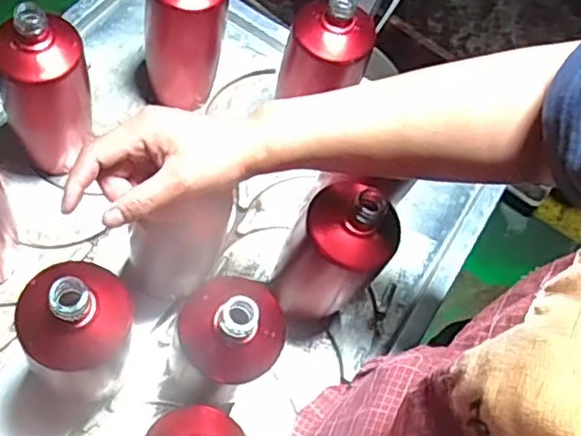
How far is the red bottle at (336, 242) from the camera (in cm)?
57.1
